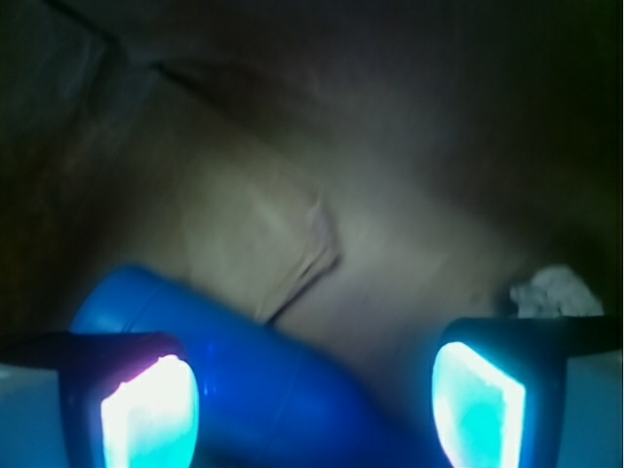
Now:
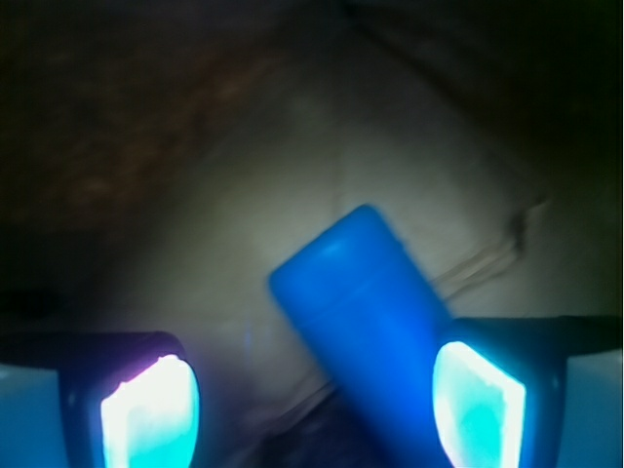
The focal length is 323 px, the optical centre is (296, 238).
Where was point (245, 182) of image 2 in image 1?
[106, 240]
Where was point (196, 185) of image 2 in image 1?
[68, 253]
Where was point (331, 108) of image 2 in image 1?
[160, 155]
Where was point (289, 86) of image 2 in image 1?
[120, 144]
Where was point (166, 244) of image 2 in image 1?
[57, 310]
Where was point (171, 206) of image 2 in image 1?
[52, 276]
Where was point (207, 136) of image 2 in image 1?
[65, 208]
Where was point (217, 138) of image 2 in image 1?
[75, 207]
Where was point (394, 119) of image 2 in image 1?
[213, 151]
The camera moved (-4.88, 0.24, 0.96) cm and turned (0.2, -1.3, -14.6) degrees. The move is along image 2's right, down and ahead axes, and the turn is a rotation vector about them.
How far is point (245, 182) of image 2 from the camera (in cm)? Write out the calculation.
In image 1: (106, 240)
Lens distortion: small
Without the rotation = (106, 240) rotated by (-0.2, 1.3, 14.6) degrees = (121, 195)
Shift in x = 121 - 245 = -124 px
Pixels from centre = 121 - 296 = -175 px
Depth = (focal length * move right - pixels from centre * move ahead) / shift = (323 * (-4.88) - (-175) * 0.96) / (-124) = (-1576.24 - (-168)) / (-124) = -1408.24 / (-124) = 11.4 cm
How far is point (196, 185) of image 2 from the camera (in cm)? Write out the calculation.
In image 1: (68, 253)
Lens distortion: too large to triangulate
Depth by eye ≈ 11.1 cm
